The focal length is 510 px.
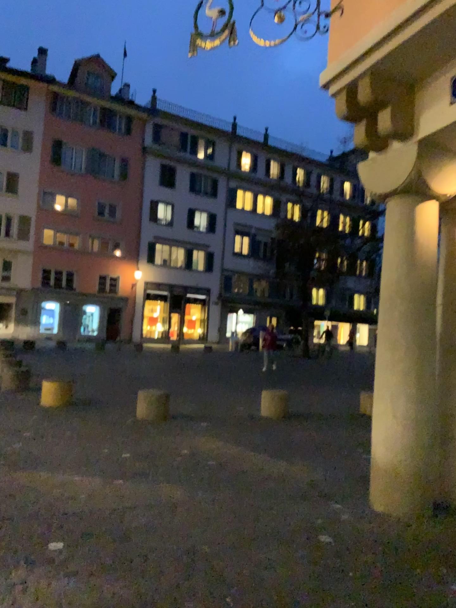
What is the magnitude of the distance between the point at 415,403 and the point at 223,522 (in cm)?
187

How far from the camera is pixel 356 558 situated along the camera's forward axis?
3172 mm

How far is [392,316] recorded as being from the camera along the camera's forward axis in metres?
4.32

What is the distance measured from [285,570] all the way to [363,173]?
326cm

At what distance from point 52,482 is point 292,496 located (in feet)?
6.78

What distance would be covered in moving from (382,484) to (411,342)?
1.20 m

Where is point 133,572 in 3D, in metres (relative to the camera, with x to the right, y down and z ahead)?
(-0.52, 1.53, 2.81)

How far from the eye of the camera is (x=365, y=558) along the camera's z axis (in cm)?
318

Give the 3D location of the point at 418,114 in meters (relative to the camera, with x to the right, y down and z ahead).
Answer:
(1.50, -1.44, 3.96)

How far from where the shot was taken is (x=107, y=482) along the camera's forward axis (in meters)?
4.39

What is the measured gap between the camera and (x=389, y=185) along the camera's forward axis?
436 cm

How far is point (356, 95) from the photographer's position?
4227 millimetres

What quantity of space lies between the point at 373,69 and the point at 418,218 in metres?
1.29

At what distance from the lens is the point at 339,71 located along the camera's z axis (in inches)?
165

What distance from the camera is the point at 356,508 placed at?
13.8ft

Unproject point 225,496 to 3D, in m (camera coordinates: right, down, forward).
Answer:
(-0.01, 1.65, 4.20)

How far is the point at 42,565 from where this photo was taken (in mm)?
2848
